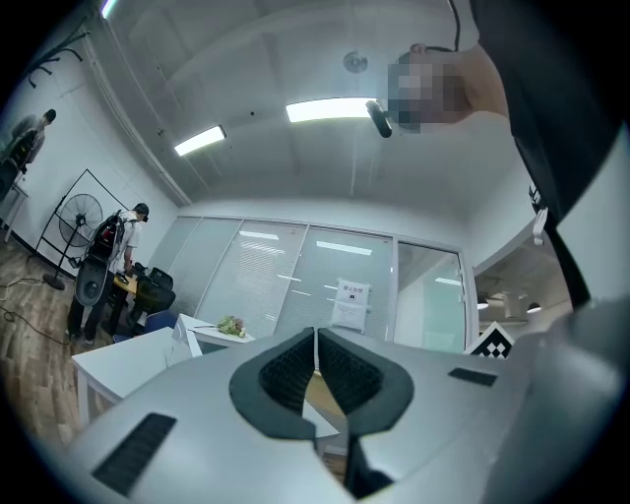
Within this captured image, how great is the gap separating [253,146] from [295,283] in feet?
9.806

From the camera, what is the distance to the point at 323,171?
2.785 meters

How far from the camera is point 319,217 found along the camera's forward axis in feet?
7.440

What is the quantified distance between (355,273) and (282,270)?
94.9 cm

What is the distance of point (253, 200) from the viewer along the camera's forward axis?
2.767 metres

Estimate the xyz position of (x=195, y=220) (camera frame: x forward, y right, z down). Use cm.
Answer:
(291.0, -282.1, -74.1)

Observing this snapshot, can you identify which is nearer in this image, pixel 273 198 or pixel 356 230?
pixel 356 230

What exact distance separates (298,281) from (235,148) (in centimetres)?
329.2

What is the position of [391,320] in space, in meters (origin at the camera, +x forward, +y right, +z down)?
(1.443, 0.834, 0.748)

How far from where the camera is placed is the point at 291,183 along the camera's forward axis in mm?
2817

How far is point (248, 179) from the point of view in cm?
322.9

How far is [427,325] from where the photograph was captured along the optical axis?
4.614ft

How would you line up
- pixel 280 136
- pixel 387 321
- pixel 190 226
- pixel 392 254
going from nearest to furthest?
pixel 387 321, pixel 392 254, pixel 280 136, pixel 190 226

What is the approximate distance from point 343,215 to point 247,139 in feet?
8.501

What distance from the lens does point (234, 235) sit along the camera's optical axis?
7.830ft

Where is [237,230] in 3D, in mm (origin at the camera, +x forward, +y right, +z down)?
(2431, -1364, -380)

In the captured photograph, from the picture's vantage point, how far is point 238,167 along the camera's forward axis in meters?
3.185

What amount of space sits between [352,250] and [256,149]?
2.912 meters

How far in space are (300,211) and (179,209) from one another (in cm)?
391.3

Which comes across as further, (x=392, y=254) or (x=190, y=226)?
(x=190, y=226)

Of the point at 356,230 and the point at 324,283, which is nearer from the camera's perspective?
the point at 324,283

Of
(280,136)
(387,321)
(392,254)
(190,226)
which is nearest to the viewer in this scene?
(387,321)

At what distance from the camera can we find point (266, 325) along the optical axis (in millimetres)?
1614
